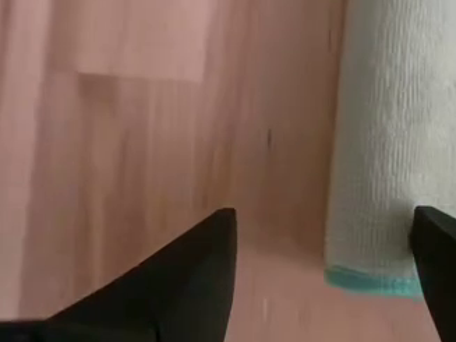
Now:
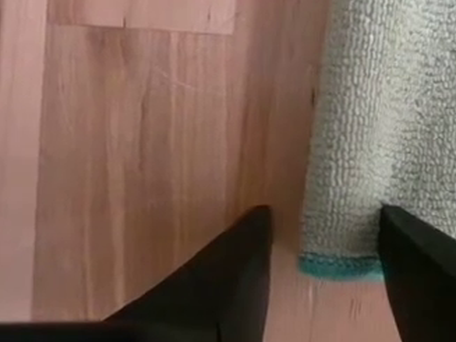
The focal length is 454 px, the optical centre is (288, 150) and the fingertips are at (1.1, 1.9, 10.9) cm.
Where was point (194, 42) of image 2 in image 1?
[169, 89]
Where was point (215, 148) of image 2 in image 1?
[185, 179]
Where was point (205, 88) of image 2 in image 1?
[178, 127]
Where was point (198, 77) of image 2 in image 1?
[172, 117]
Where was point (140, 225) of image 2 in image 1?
[117, 245]
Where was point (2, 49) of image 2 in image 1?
[3, 93]
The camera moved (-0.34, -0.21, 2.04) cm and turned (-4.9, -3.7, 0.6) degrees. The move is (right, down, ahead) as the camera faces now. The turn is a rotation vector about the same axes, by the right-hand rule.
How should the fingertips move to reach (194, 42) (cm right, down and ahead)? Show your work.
Match in image 1: (169, 89)
Lens distortion: small
With the camera's turn undone = (169, 89) rotated by (4.9, 3.7, -0.6) degrees = (197, 51)
Shift in y = 51 - 42 = 9 px, too small to triangulate
Depth by eye ≈ 10.2 cm
Right of the camera = (x - centre x) · depth / focal length = (194 - 288) · 10.2 / 454 = -2.1 cm
Down from the camera = (y - centre y) · depth / focal length = (42 - 150) · 10.2 / 454 = -2.4 cm
From the fingertips = (right, down, depth) - fingertips = (-2.1, -2.4, 10.2) - (1.1, 1.9, 10.9) = (-3.2, -4.3, -0.7) cm
Is that point where the fingertips would close? no
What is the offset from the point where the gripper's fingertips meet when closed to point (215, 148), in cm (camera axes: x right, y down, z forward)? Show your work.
Match in image 1: (185, 179)
Lens distortion: small
With the camera's turn undone = (185, 179) rotated by (4.9, 3.7, -0.6) degrees = (216, 141)
Shift in y = 141 - 148 = -7 px, too small to triangulate
Depth by eye ≈ 10.3 cm
Right of the camera = (x - centre x) · depth / focal length = (215 - 288) · 10.3 / 454 = -1.7 cm
Down from the camera = (y - centre y) · depth / focal length = (148 - 150) · 10.3 / 454 = 0.0 cm
From the fingertips = (right, down, depth) - fingertips = (-1.7, 0.0, 10.3) - (1.1, 1.9, 10.9) = (-2.8, -1.9, -0.6) cm
Is that point where the fingertips would close? no
